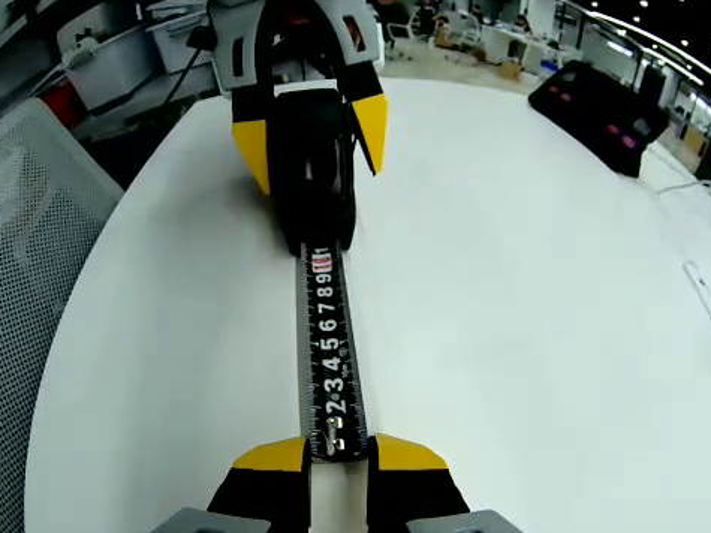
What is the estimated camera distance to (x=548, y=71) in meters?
3.000

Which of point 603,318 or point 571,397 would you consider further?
point 603,318

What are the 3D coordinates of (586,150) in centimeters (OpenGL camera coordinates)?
(32.5, 16.6, -33.8)

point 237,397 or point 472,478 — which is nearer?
point 472,478

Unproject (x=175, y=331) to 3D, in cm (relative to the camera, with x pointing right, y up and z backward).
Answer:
(-10.0, -3.6, -15.4)

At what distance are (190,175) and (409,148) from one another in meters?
0.208

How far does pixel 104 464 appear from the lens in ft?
0.321

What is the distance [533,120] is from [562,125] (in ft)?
0.166

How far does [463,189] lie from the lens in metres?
0.241

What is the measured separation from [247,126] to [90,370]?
175 millimetres

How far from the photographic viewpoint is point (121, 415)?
0.118m

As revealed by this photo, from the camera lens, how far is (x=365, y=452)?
4.22 inches

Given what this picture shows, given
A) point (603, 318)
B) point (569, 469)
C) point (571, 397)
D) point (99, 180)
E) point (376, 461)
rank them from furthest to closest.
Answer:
point (99, 180) > point (603, 318) > point (571, 397) > point (569, 469) > point (376, 461)

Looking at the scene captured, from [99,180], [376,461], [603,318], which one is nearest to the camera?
[376,461]

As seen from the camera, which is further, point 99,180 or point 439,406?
point 99,180

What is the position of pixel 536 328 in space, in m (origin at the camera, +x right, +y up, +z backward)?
(0.105, -0.034, -0.159)

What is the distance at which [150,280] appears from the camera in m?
0.178

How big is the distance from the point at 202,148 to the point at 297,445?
0.321 metres

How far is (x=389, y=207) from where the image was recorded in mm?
222

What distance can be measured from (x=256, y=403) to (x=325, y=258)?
8.5 centimetres

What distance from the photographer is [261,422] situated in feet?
0.410

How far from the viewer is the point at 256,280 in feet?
0.587

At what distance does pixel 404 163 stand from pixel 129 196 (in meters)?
0.267
